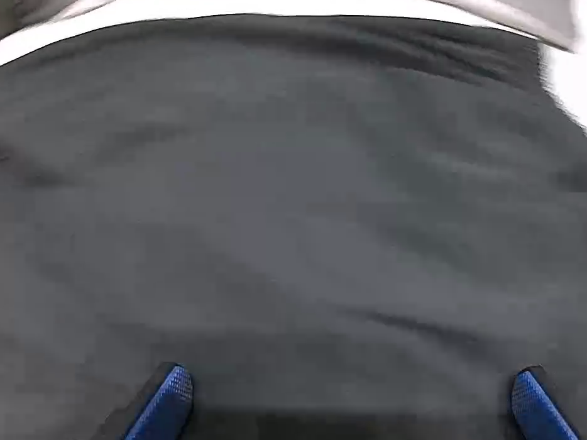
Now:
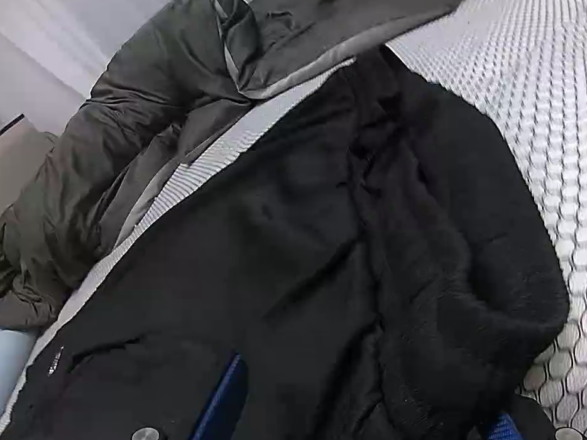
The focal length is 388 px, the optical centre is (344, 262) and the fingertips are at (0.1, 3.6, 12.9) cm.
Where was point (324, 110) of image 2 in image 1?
[476, 54]
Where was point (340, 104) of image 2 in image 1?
[505, 68]
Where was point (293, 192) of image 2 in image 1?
[443, 131]
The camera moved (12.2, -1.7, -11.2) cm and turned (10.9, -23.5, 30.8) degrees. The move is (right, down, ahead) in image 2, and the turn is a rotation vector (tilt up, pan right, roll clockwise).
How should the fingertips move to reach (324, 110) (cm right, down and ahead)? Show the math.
Match in image 1: (476, 54)
Lens distortion: large, but it mostly cancels out here
With the camera's turn undone = (476, 54) rotated by (-10.9, 23.5, -30.8) degrees = (528, 29)
Parallax in x = 528 − 324 = 204 px
Pixels from centre = 528 − 344 = 184 px
Depth = (focal length × move right − pixels from centre × move ahead) ÷ parallax = (388 × 12.2 − 184 × (-11.2)) ÷ 204 = (4733.6 − (-2060.8)) ÷ 204 = 6794.4 ÷ 204 = 33.3 cm
Right of the camera ≈ -1.8 cm
Down from the camera ≈ -13.8 cm
Offset = (right, down, depth) − fingertips = (-1.8, -13.8, 33.3) − (0.1, 3.6, 12.9) = (-1.9, -17.4, 20.4) cm
Between the fingers? no
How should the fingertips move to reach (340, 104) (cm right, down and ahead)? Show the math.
Match in image 1: (505, 68)
Lens distortion: large, but it mostly cancels out here
With the camera's turn undone = (505, 68) rotated by (-10.9, 23.5, -30.8) degrees = (567, 16)
Parallax in x = 567 − 340 = 227 px
Pixels from centre = 567 − 344 = 223 px
Depth = (focal length × move right − pixels from centre × move ahead) ÷ parallax = (388 × 12.2 − 223 × (-11.2)) ÷ 227 = (4733.6 − (-2497.6)) ÷ 227 = 7231.2 ÷ 227 = 31.9 cm
Right of the camera ≈ -0.3 cm
Down from the camera ≈ -13.8 cm
Offset = (right, down, depth) − fingertips = (-0.3, -13.8, 31.9) − (0.1, 3.6, 12.9) = (-0.4, -17.4, 19.0) cm
Between the fingers? no
